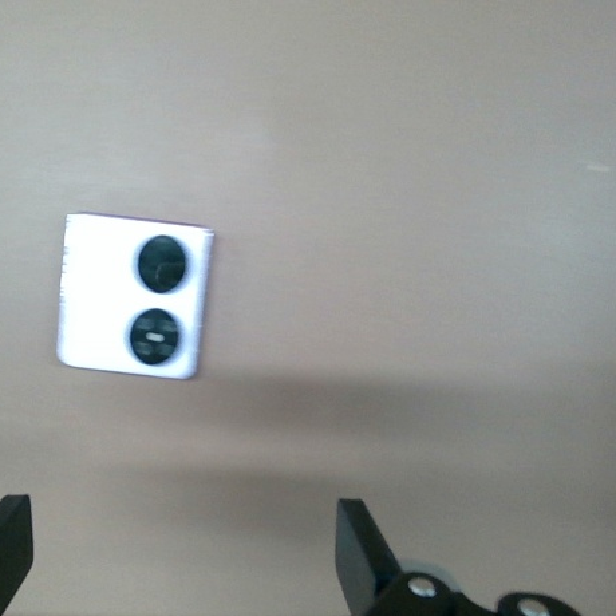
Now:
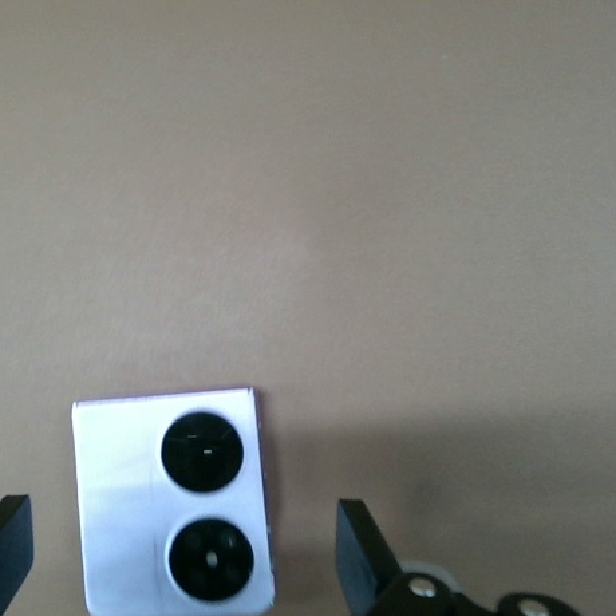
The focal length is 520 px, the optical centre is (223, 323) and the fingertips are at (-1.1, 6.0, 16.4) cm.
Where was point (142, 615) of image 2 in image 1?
[98, 365]
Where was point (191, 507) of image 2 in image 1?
[148, 300]
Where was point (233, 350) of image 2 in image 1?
[198, 200]
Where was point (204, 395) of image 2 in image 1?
[173, 226]
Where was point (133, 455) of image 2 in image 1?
[111, 256]
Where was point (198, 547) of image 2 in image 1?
[147, 327]
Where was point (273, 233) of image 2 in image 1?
[242, 120]
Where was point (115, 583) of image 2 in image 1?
[82, 340]
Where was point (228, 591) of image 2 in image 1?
[162, 359]
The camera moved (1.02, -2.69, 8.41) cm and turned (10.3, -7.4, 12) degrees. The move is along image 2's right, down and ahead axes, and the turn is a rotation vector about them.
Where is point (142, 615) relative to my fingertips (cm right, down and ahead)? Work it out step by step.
Same point in image 1: (98, 365)
Lens distortion: small
With the camera's turn undone = (98, 365) rotated by (-10.3, 7.4, -12) degrees = (185, 478)
Parallax in y = 478 − 615 = -137 px
Pixels from centre = 478 − 323 = 155 px
Depth = (focal length × move down − pixels from centre × move ahead) ÷ parallax = (520 × (-2.69) − 155 × 8.41) ÷ (-137) = (-1398.8 − 1303.55) ÷ (-137) = -2702.35 ÷ (-137) = 19.7 cm
Right of the camera = (x − centre x) × depth ÷ focal length = (142 − 223) × 19.7 ÷ 520 = -3.1 cm
Down from the camera = (y − centre y) × depth ÷ focal length = (615 − 323) × 19.7 ÷ 520 = 11.1 cm
From the fingertips = (right, down, depth) − fingertips = (-3.1, 11.1, 19.7) − (-1.1, 6.0, 16.4) = (-2.0, 5.1, 3.3) cm
If I closed now, would that point be between the fingertips? no
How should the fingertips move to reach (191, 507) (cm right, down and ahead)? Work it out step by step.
Same point in image 1: (148, 300)
Lens distortion: small
With the camera's turn undone = (148, 300) rotated by (-10.3, 7.4, -12) degrees = (222, 402)
Parallax in y = 402 − 507 = -105 px
Pixels from centre = 402 − 323 = 79 px
Depth = (focal length × move down − pixels from centre × move ahead) ÷ parallax = (520 × (-2.69) − 79 × 8.41) ÷ (-105) = (-1398.8 − 664.39) ÷ (-105) = -2063.19 ÷ (-105) = 19.6 cm
Right of the camera = (x − centre x) × depth ÷ focal length = (191 − 223) × 19.6 ÷ 520 = -1.2 cm
Down from the camera = (y − centre y) × depth ÷ focal length = (507 − 323) × 19.6 ÷ 520 = 6.9 cm
From the fingertips = (right, down, depth) − fingertips = (-1.2, 6.9, 19.6) − (-1.1, 6.0, 16.4) = (-0.1, 0.9, 3.2) cm
If I closed now, would that point be between the fingertips? no
